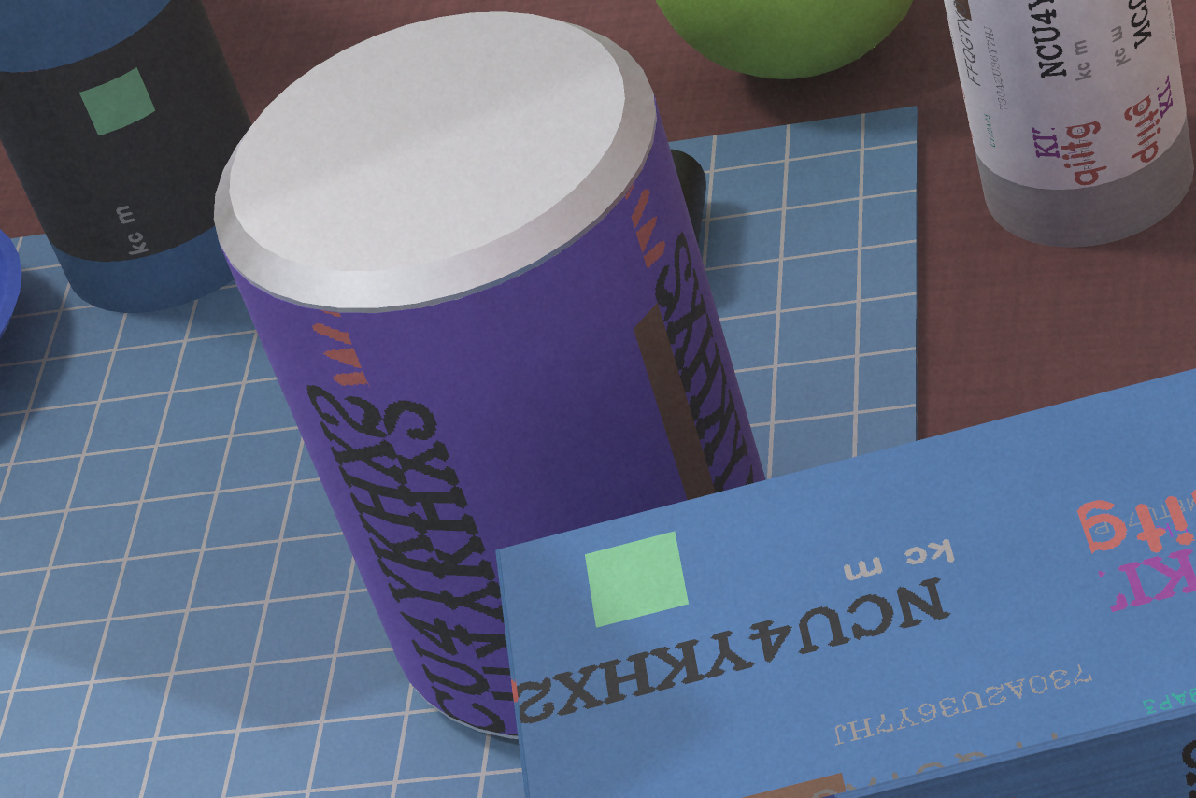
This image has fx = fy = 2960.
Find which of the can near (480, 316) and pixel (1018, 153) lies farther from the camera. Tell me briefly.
My answer is pixel (1018, 153).
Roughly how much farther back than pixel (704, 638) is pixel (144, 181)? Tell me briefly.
Pixel (144, 181) sits 22.2 centimeters further back.
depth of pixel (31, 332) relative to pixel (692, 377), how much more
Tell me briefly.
It's 16.3 centimeters farther away.
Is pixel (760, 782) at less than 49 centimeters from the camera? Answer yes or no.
yes
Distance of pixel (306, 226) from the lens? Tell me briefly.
About 46.4 centimeters.
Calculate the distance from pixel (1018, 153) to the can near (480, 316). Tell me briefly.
My estimate is 16.4 centimeters.
